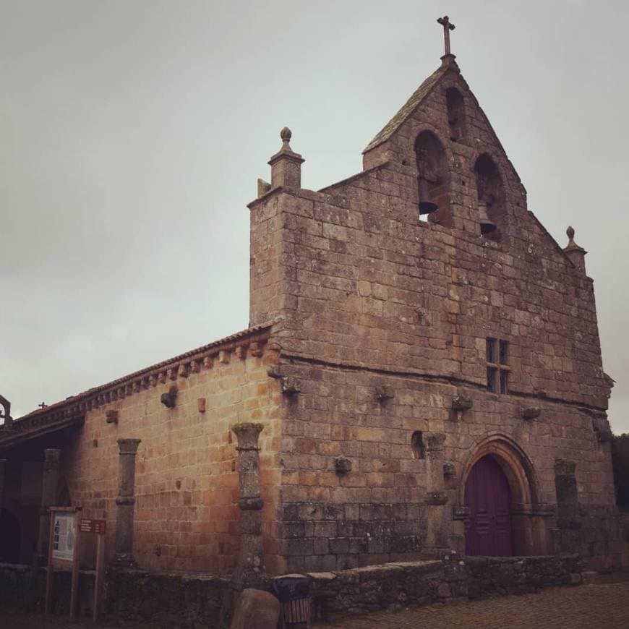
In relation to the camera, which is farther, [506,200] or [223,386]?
[506,200]

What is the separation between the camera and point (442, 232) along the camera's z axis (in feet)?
47.6

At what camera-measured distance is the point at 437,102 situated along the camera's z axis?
608 inches

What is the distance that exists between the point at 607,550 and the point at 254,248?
32.5 ft

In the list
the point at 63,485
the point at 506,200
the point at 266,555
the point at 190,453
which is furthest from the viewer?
the point at 63,485

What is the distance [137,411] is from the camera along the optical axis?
51.4ft

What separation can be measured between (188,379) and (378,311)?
12.3ft

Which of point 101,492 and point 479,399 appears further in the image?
point 101,492

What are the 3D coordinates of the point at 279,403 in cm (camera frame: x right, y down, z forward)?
(-53, 133, 1130)

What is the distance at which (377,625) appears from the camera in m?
9.22

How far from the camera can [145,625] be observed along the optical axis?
10336mm

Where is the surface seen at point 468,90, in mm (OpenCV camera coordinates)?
(3359, -4870, 16328)

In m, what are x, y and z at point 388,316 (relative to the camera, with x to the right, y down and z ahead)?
(1.29, 0.03, 13.09)

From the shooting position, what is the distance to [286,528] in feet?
35.7

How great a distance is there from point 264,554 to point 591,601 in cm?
483

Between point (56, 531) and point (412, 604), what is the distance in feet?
19.6

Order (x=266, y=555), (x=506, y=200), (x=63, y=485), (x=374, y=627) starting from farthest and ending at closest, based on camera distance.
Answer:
(x=63, y=485) → (x=506, y=200) → (x=266, y=555) → (x=374, y=627)

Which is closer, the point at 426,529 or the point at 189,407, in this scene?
the point at 426,529

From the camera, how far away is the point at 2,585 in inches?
535

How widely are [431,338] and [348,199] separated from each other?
9.68 feet

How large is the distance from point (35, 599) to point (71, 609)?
1.53 m

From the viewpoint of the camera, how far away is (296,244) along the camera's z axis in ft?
40.1

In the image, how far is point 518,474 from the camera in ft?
47.8
